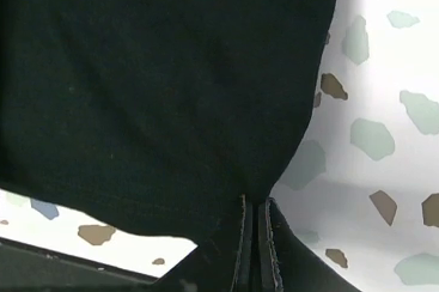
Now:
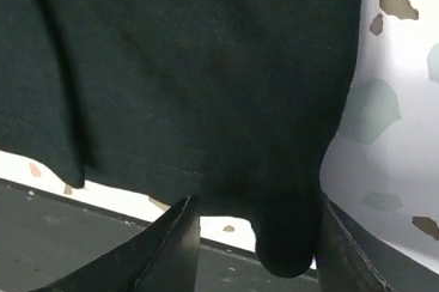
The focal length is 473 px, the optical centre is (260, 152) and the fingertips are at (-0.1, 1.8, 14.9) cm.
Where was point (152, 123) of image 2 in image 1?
[94, 155]
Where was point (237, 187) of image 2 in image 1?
[181, 218]
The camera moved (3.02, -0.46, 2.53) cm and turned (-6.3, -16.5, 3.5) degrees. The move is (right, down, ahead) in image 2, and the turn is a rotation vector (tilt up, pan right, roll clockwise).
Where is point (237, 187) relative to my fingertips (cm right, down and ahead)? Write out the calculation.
In image 1: (181, 218)
Lens distortion: small
Corrected for the turn = (181, 218) rotated by (6.3, 16.5, -3.5) degrees = (321, 166)
Shift in x = 321 - 237 = 84 px
Pixels from centre = 321 - 260 = 61 px
Depth = (focal length * move right - pixels from centre * move ahead) / shift = (473 * 3.02 - 61 * 2.53) / 84 = (1428.46 - 154.33) / 84 = 1274.13 / 84 = 15.2 cm
Right of the camera = (x - centre x) * depth / focal length = (237 - 260) * 15.2 / 473 = -0.7 cm
Down from the camera = (y - centre y) * depth / focal length = (187 - 152) * 15.2 / 473 = 1.1 cm
From the fingertips = (right, down, depth) - fingertips = (-0.7, 1.1, 15.2) - (-0.1, 1.8, 14.9) = (-0.6, -0.7, 0.3) cm
Would the fingertips close on that exact spot? maybe
